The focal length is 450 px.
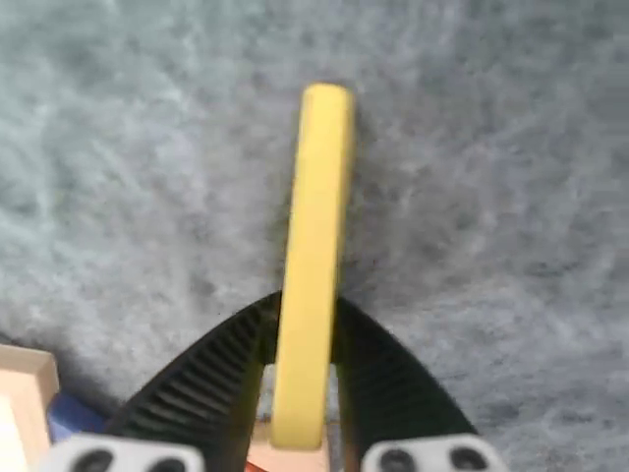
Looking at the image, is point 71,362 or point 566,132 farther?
point 71,362

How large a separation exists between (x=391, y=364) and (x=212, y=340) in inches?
1.57

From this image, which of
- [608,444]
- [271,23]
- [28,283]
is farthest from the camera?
[608,444]

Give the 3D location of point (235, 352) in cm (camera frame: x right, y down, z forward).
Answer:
(-1.6, 2.7, 9.8)

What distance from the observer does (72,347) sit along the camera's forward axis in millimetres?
133

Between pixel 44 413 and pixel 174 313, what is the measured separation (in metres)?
0.052

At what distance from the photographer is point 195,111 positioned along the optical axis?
3.83 inches

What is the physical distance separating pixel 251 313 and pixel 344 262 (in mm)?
27

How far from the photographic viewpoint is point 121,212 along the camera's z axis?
0.362 ft

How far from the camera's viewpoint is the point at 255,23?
88mm

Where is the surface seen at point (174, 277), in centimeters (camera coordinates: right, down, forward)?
(-3.6, 1.2, 11.9)

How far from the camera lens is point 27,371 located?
0.406ft

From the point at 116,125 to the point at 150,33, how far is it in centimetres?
2.2

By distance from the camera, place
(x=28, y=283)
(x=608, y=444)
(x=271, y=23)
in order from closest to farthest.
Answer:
(x=271, y=23) → (x=28, y=283) → (x=608, y=444)

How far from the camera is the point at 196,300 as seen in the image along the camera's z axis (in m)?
0.123

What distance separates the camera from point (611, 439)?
0.463 ft

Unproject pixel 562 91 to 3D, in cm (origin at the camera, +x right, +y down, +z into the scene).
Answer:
(5.2, -2.9, 9.2)

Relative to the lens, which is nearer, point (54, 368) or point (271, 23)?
point (271, 23)

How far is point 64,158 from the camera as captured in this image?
10.4cm

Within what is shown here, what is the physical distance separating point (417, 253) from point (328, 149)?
0.132 feet

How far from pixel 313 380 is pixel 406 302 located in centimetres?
4.0

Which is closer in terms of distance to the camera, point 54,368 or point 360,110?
point 360,110

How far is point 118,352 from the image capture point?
13.3 cm
